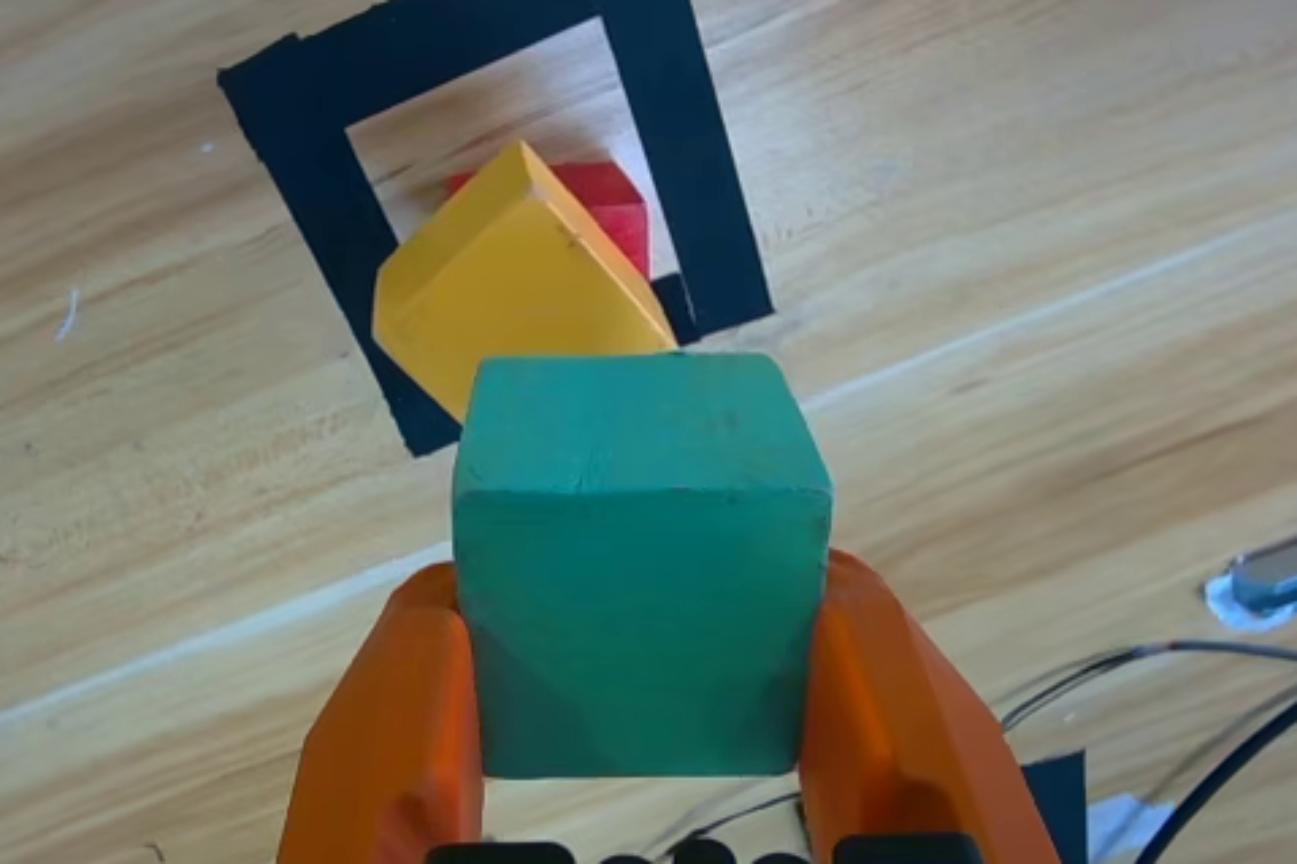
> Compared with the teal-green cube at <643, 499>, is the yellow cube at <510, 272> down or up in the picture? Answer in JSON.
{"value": "up"}
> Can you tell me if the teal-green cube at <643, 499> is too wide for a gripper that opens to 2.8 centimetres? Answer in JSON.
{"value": true}
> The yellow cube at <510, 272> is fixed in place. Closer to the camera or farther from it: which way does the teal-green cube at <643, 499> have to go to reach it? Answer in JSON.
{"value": "farther"}
